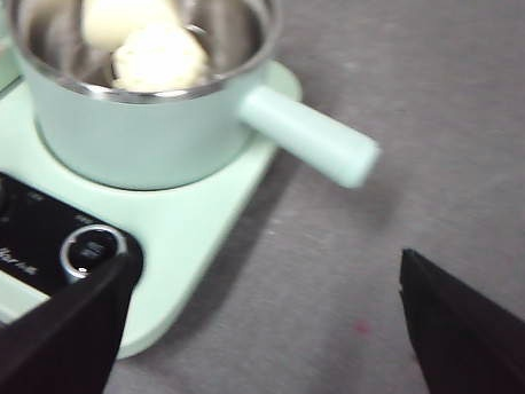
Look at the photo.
**Question:** I'm teleoperating. How do I nudge the gripper in its own frame to get to the smooth bun at column 125, row 2, in cm?
**Answer:** The move is 9.0 centimetres left, 3.7 centimetres up and 23.9 centimetres forward.

**Question:** For the fingers to point straight at the round bun at column 161, row 56, how much horizontal and vertical travel is needed, in cm?
**Answer:** Move 6.4 centimetres left and 0.9 centimetres up to align with the round bun at column 161, row 56.

